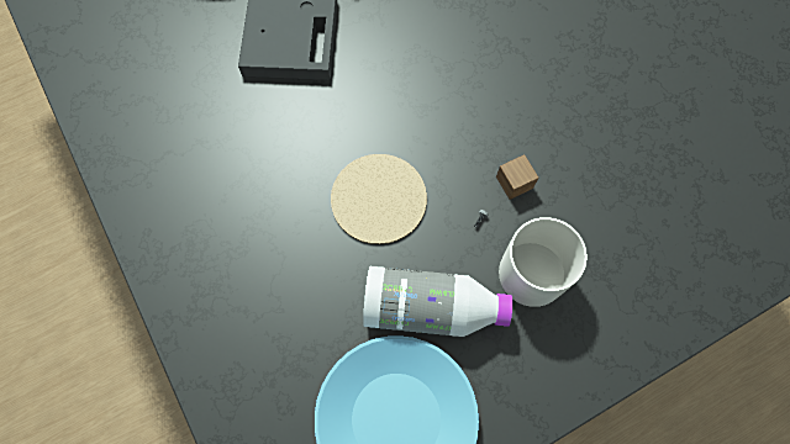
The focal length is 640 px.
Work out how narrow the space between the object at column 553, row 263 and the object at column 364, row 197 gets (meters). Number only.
0.09

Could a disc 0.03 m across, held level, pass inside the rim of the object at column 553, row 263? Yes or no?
yes

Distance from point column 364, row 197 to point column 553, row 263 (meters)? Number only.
0.21

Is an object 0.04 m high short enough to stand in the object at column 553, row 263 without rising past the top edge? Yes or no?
yes

